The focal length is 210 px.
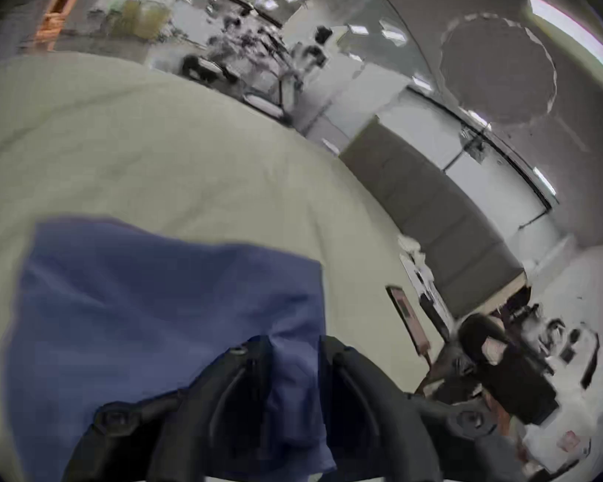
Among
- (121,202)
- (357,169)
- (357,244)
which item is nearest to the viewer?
(121,202)

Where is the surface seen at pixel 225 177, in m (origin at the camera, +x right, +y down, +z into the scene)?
(-0.117, -0.099, 0.302)

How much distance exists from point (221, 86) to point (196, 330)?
4173 mm

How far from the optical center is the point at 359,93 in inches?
98.93

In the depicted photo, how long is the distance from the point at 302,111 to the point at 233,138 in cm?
358.0

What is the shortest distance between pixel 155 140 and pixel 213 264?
238 millimetres

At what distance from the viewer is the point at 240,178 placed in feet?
1.088

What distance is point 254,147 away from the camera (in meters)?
0.470

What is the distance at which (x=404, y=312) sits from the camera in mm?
386

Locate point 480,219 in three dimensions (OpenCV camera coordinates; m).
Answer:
(0.717, -0.090, 0.644)

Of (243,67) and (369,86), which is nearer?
(369,86)

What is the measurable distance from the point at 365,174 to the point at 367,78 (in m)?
2.538

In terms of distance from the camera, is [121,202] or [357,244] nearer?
[121,202]

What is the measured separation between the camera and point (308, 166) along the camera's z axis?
649 millimetres

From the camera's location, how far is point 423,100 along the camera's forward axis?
5534 mm

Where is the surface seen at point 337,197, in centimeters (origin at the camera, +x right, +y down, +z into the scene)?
(10.6, -12.9, 61.1)

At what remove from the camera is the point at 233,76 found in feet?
10.929

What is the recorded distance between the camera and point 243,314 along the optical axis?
163mm

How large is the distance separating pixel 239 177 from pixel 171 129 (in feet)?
0.535

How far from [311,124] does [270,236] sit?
346.0cm

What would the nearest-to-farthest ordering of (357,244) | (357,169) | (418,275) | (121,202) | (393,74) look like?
(121,202), (357,244), (418,275), (357,169), (393,74)

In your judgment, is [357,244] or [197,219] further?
[357,244]

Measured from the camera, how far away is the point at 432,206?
79.9cm
